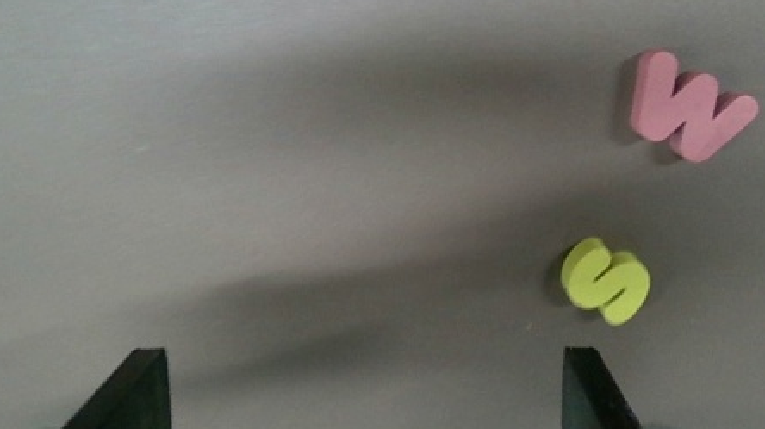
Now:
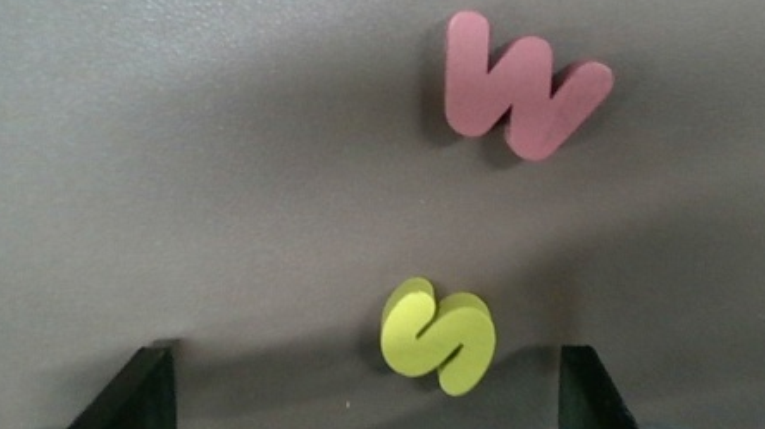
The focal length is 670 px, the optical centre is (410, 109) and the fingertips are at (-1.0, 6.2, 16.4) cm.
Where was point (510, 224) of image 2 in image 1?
[667, 206]
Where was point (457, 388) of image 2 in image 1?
[616, 319]
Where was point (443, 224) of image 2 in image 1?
[618, 201]
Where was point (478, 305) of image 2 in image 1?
[638, 262]
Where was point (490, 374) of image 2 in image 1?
[640, 312]
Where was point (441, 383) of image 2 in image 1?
[605, 314]
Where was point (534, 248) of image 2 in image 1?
[682, 225]
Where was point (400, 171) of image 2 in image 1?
[592, 159]
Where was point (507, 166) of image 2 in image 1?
[670, 162]
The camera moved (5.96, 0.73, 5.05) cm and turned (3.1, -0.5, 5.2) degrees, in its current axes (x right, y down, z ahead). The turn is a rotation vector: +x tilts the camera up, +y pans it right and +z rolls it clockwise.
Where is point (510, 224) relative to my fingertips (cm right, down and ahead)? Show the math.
Match in image 1: (667, 206)
Lens distortion: small
Corrected for the turn = (667, 206) rotated by (-3.1, 0.5, -5.2) degrees = (685, 219)
Parallax in x = 685 - 510 = 175 px
Pixels from centre = 685 - 410 = 275 px
Depth = (focal length × move right - pixels from centre × move ahead) / parallax = (670 × 5.96 - 275 × 5.05) / 175 = (3993.2 - 1388.75) / 175 = 2604.45 / 175 = 14.9 cm
Right of the camera = (x - centre x) × depth / focal length = (510 - 410) × 14.9 / 670 = 2.2 cm
Down from the camera = (y - centre y) × depth / focal length = (224 - 109) × 14.9 / 670 = 2.6 cm
Offset = (right, down, depth) - fingertips = (2.2, 2.6, 14.9) - (-1.0, 6.2, 16.4) = (3.2, -3.6, -1.5) cm
Between the fingers? no
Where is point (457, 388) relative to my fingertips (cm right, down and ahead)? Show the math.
Match in image 1: (616, 319)
Lens distortion: small
Corrected for the turn = (616, 319) rotated by (-3.1, 0.5, -5.2) degrees = (646, 340)
Parallax in x = 646 - 457 = 189 px
Pixels from centre = 646 - 410 = 236 px
Depth = (focal length × move right - pixels from centre × move ahead) / parallax = (670 × 5.96 - 236 × 5.05) / 189 = (3993.2 - 1191.8) / 189 = 2801.4 / 189 = 14.8 cm
Right of the camera = (x - centre x) × depth / focal length = (457 - 410) × 14.8 / 670 = 1.0 cm
Down from the camera = (y - centre y) × depth / focal length = (388 - 109) × 14.8 / 670 = 6.2 cm
Offset = (right, down, depth) - fingertips = (1.0, 6.2, 14.8) - (-1.0, 6.2, 16.4) = (2.0, 0.0, -1.6) cm
Between the fingers? maybe
